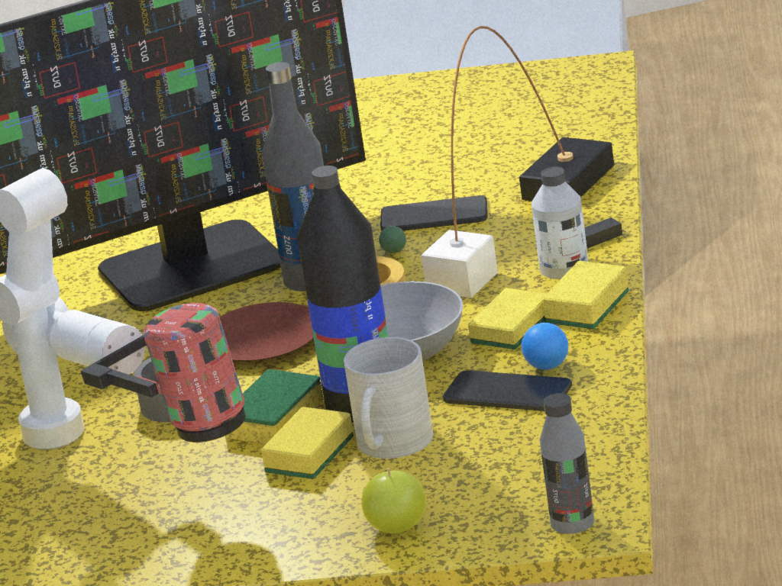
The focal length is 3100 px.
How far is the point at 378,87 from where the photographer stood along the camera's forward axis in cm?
457.5

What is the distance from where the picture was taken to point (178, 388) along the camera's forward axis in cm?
344.8

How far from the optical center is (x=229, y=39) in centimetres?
401.1

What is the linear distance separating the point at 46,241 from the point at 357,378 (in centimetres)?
39.8

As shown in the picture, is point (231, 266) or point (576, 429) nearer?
point (576, 429)

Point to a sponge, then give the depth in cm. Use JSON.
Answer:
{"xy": [586, 294], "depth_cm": 381.7}

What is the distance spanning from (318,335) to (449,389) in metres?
0.18

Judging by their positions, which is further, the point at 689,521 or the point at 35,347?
the point at 689,521

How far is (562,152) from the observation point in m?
4.17

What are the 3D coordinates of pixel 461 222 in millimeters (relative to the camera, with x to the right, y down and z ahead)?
(94, -94, 4122)

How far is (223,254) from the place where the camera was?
411.7 cm

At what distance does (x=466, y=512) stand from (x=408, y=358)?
24.0 cm

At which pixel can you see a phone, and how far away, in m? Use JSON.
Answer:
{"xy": [434, 213], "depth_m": 4.146}

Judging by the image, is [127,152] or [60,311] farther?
[127,152]

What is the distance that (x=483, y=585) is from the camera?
337.3cm

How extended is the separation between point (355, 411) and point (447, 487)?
153mm

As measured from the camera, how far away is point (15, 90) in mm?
3914

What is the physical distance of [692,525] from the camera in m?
4.67

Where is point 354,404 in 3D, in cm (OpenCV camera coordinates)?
(-4.2, 13.0, 358.7)
